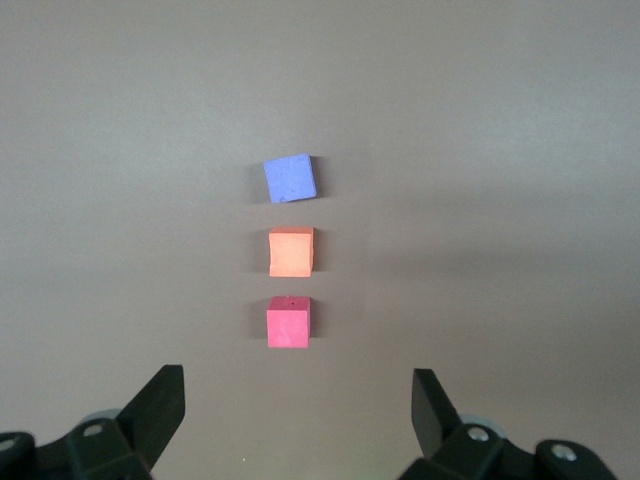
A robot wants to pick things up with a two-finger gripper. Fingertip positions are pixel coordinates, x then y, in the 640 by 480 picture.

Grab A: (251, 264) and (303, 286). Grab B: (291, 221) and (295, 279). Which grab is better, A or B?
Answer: B

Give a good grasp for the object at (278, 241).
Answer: [[266, 250], [318, 250]]

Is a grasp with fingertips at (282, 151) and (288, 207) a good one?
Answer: Yes

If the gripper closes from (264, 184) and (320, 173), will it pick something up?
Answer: Yes

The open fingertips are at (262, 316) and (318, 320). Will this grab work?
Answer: Yes

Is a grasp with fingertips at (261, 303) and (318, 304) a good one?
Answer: Yes

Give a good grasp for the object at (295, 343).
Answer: [[264, 320], [316, 320]]

